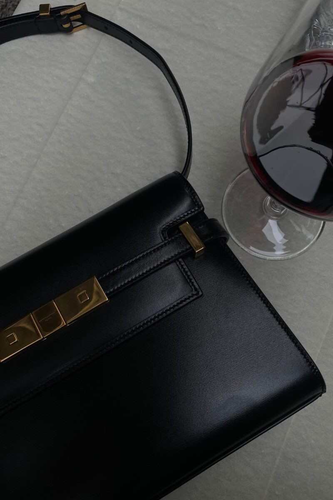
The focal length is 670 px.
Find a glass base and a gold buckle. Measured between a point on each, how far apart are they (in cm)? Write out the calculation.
Glass base: pixel (265, 221), depth ≈ 52.6 cm
Gold buckle: pixel (192, 238), depth ≈ 42.7 cm
Gap across the image ≈ 6.3 cm
Depth gap = 52.6 - 42.7 = 9.9 cm
Distance = sqrt(gap across the image^2 + depth gap^2) = sqrt(6.3^2 + 9.9^2) = 11.7 cm
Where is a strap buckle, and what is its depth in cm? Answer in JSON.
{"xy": [66, 12], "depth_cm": 52.9}
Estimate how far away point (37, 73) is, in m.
0.548
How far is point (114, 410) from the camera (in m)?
0.410
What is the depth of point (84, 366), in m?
0.415
